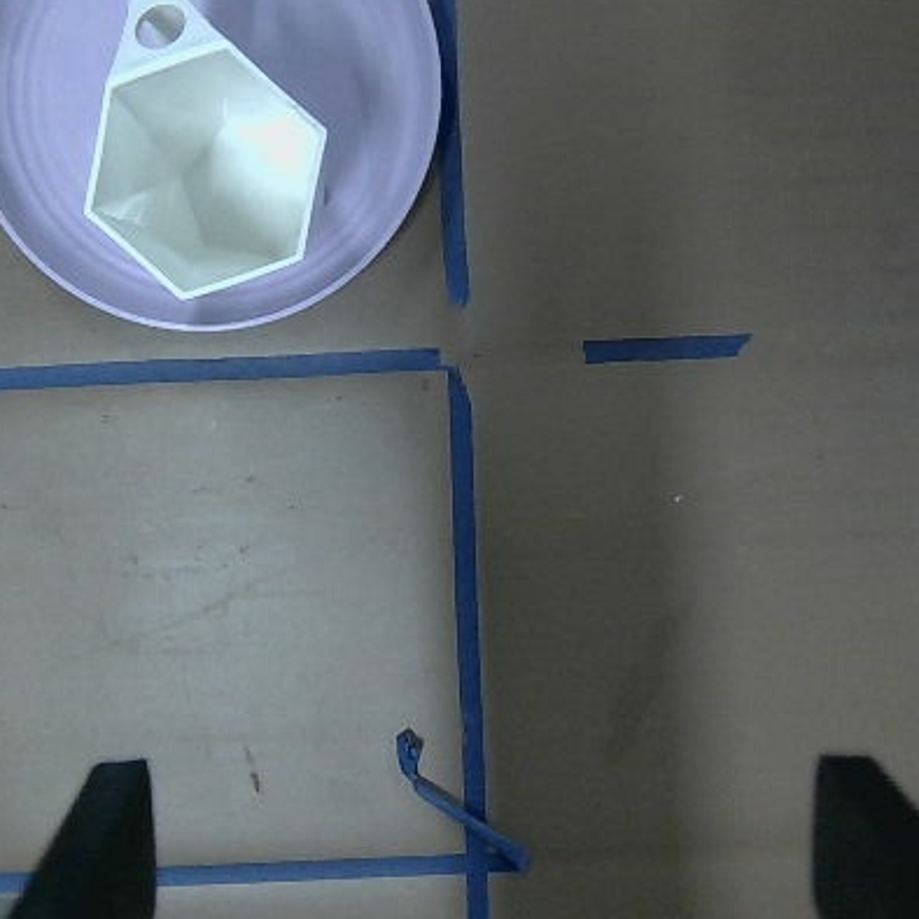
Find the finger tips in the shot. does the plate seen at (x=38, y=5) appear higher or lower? Higher
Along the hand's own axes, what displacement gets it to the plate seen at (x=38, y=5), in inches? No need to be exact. 7 inches left, 7 inches up and 12 inches forward
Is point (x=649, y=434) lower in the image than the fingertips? Nope
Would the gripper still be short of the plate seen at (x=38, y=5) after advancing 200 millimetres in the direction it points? Yep
